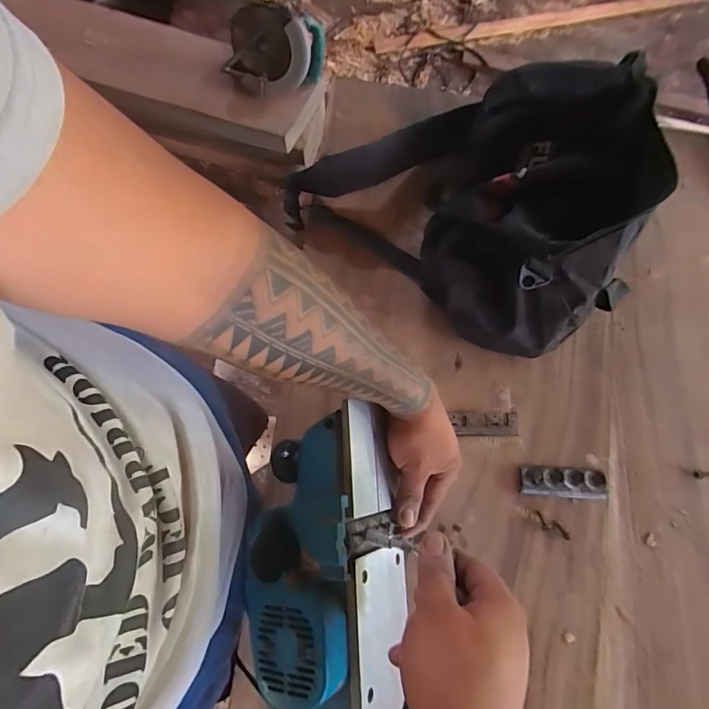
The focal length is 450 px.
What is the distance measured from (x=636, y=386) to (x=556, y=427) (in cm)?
12.3

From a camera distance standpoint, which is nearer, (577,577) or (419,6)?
(577,577)

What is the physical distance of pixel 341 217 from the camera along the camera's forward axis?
60.1 centimetres

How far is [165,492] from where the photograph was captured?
27.7 centimetres

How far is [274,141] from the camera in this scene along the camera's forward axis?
1.204 m

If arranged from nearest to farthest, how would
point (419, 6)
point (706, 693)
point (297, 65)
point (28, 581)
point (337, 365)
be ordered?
point (28, 581)
point (337, 365)
point (706, 693)
point (297, 65)
point (419, 6)

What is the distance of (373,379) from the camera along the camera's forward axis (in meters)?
0.389

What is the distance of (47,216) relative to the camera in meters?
0.175

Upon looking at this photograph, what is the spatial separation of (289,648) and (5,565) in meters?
0.269

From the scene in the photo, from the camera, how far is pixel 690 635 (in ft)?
1.699

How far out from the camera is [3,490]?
159 millimetres

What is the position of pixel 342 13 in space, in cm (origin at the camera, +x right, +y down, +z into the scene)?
(-4.1, -111.6, 147.9)

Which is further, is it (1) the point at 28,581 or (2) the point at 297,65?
(2) the point at 297,65

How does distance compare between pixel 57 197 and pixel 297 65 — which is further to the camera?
pixel 297 65

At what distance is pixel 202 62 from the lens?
110.7 cm

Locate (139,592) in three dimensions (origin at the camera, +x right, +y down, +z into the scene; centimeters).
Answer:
(-11.9, 13.1, 25.0)

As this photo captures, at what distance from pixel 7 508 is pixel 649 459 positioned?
63.8 centimetres

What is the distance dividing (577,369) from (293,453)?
1.230 ft

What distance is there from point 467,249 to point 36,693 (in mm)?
499

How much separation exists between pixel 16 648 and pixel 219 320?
184 millimetres

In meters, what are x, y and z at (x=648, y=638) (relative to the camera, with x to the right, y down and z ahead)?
(0.339, 0.327, 0.520)

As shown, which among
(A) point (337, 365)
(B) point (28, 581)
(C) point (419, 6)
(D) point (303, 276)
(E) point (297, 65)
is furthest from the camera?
(C) point (419, 6)

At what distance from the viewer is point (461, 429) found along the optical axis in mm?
555
